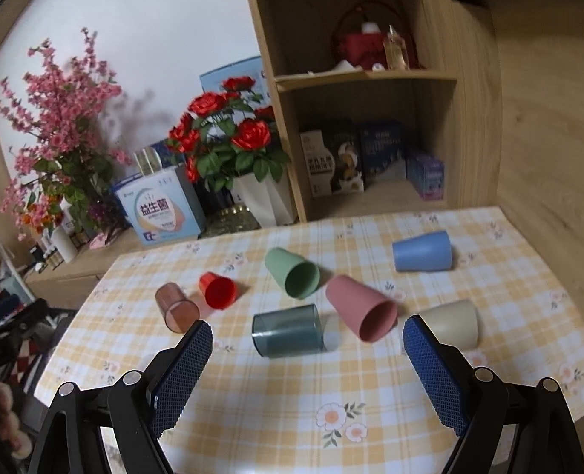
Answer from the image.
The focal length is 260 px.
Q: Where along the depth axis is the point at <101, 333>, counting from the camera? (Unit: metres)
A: Estimated at 0.481 metres.
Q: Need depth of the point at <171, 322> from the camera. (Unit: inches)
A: The point at <171, 322> sits about 16.6 inches away.
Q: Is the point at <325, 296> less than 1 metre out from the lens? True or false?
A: true
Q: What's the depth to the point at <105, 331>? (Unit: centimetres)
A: Roughly 48.5 centimetres from the viewpoint.
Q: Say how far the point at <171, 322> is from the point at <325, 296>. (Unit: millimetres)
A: Looks like 284 millimetres.
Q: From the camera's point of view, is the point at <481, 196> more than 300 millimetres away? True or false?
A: true
